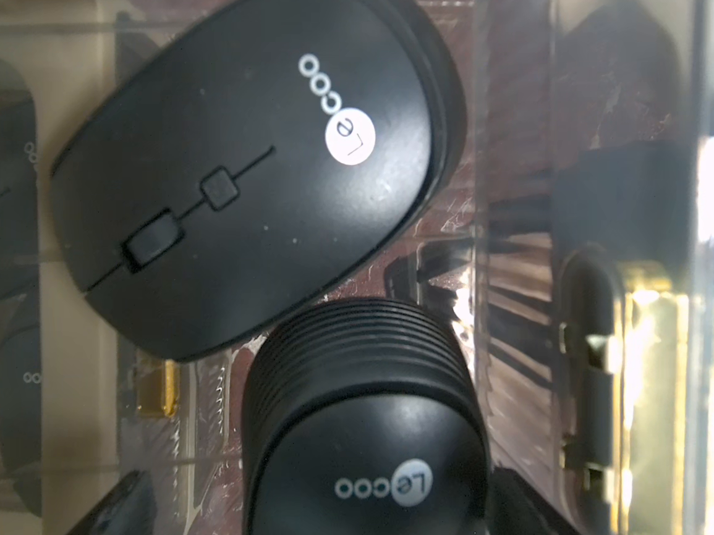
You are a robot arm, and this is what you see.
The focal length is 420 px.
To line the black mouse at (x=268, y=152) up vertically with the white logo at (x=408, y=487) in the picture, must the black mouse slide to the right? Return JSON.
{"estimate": "yes"}
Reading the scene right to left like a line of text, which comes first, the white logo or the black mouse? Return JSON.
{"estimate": "the white logo"}
